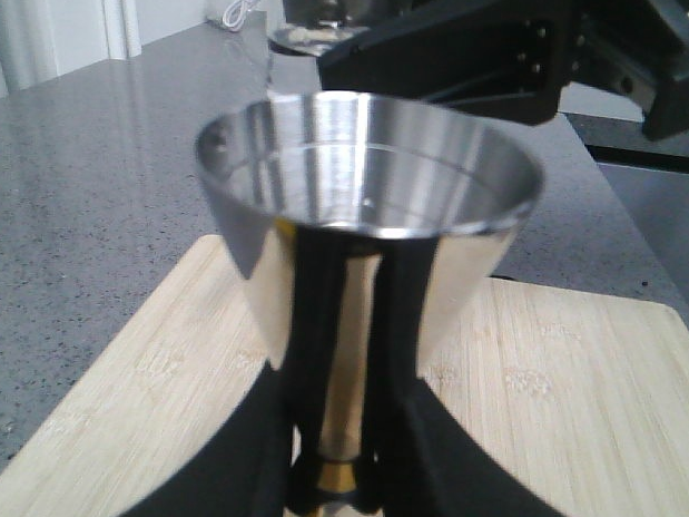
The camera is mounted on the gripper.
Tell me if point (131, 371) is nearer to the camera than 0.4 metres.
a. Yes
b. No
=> a
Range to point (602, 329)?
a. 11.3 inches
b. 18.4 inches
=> a
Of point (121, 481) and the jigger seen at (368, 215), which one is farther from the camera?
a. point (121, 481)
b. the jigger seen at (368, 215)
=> a
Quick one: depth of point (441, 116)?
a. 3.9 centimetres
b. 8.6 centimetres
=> b
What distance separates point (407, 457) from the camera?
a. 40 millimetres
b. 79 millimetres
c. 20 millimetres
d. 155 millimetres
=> b
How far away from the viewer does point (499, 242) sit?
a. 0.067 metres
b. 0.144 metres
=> a
